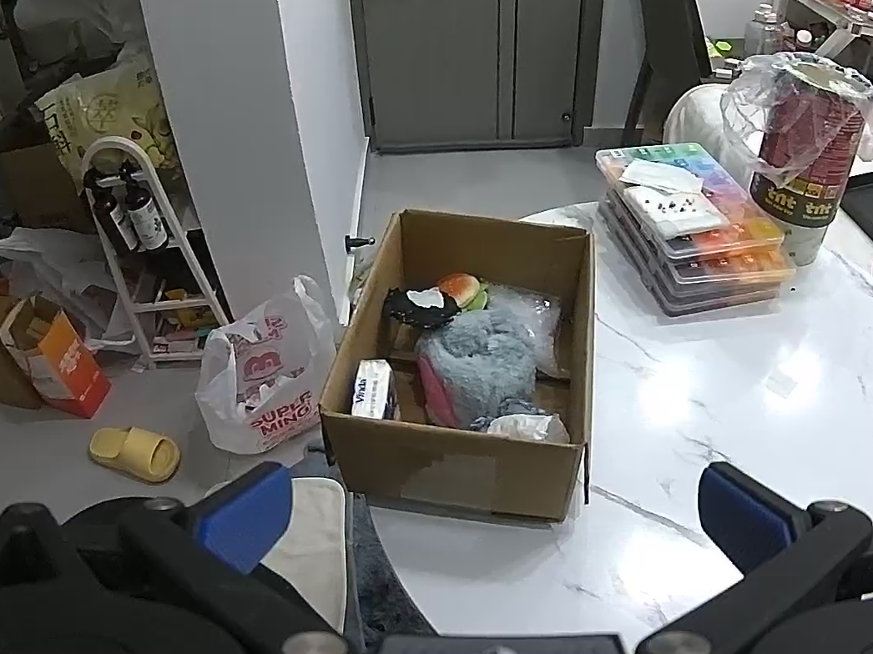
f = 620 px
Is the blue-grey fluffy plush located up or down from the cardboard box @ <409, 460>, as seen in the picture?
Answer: Up.
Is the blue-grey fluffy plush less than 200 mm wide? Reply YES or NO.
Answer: YES.
